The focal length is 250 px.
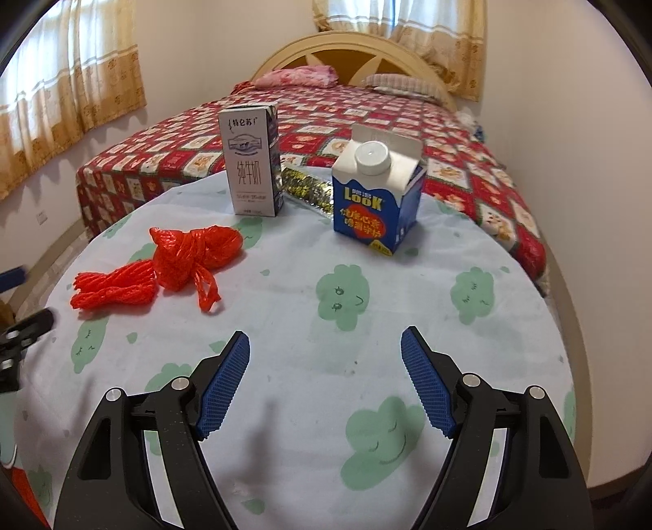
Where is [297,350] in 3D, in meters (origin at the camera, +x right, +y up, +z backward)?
(-0.018, -0.059, -0.172)

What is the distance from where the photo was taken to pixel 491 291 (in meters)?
0.199

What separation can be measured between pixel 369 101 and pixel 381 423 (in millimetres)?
1358

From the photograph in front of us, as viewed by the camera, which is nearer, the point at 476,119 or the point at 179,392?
the point at 179,392

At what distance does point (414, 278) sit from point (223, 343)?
0.170 meters

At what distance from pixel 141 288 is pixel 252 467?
17.5 cm

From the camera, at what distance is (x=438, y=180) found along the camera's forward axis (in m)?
0.366

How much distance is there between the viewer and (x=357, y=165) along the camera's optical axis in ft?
0.660

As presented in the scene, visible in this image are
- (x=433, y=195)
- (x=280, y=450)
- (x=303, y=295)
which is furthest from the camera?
(x=433, y=195)

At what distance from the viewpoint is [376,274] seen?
0.223 m

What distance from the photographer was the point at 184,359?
0.160 metres

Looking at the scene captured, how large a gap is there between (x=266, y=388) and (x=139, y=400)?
96 mm

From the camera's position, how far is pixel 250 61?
181.6 centimetres

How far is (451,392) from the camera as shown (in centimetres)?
6.9

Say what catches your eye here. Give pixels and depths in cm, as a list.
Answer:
- round table (469, 355): 16.0 cm
- bed (367, 135): 20.4 cm

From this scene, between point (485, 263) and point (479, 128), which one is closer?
point (485, 263)

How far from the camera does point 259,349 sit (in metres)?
0.171

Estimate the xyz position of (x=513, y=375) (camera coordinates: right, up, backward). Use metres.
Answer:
(0.148, -0.084, -0.140)
